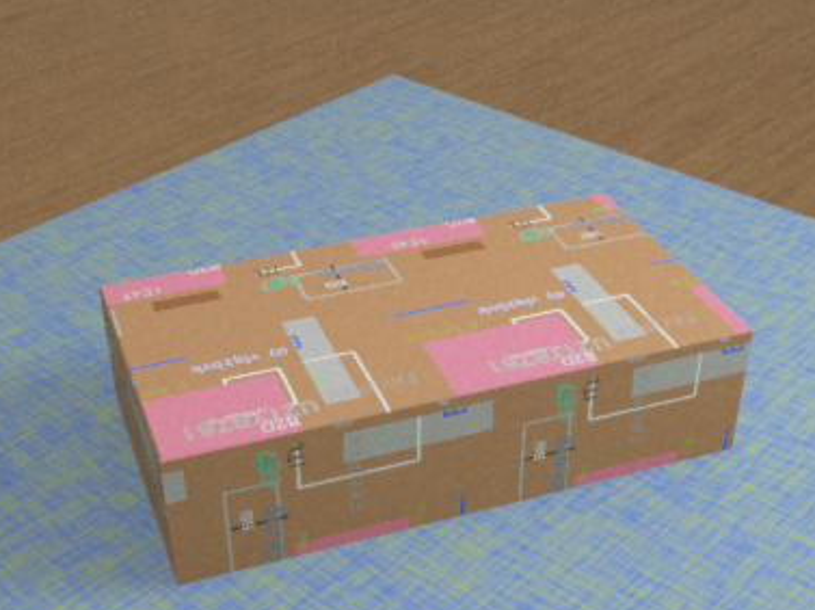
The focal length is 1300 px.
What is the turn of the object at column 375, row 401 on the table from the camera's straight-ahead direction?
70°

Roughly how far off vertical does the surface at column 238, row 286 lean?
90°

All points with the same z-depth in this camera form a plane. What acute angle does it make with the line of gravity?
32°

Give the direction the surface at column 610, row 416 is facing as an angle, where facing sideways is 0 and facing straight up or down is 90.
0°

